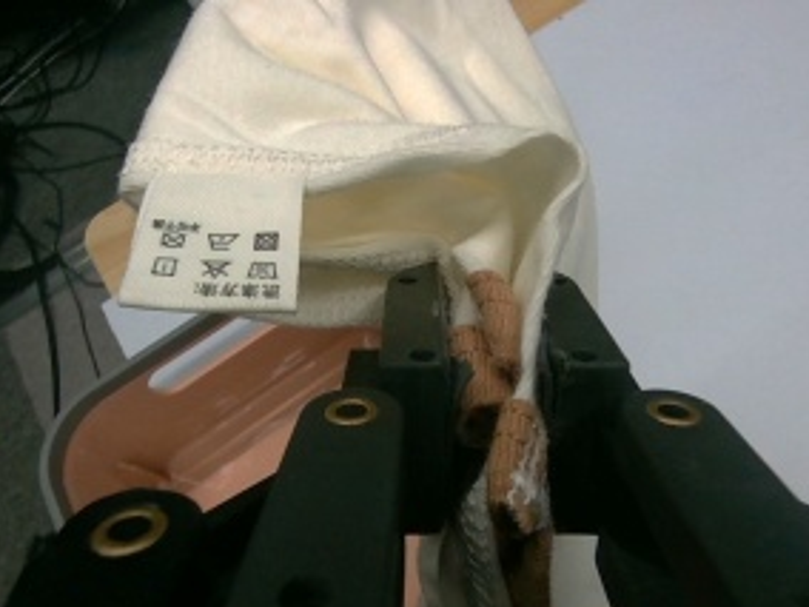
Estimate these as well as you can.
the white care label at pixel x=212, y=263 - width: 1 in
